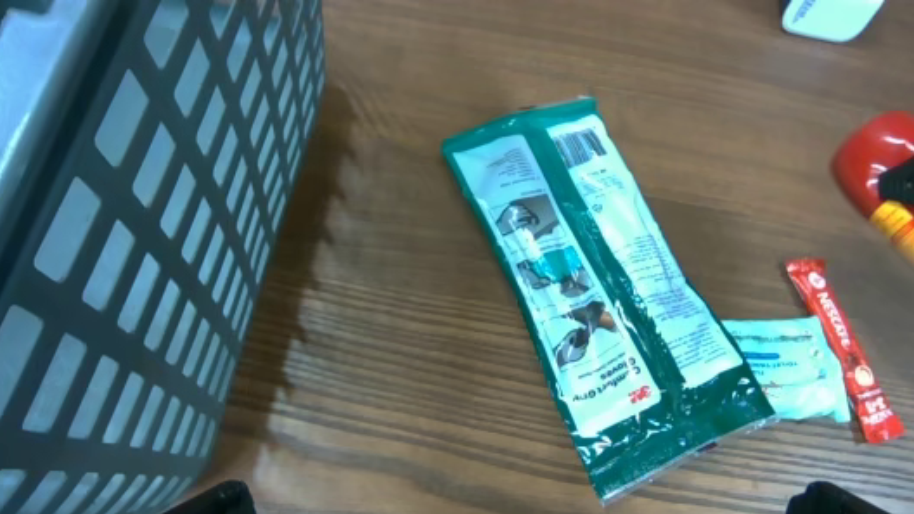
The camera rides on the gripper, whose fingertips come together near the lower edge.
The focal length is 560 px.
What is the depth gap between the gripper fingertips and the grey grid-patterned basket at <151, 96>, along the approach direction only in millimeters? 124 mm.
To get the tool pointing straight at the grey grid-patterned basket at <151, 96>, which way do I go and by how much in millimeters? 125 mm left, 56 mm up.
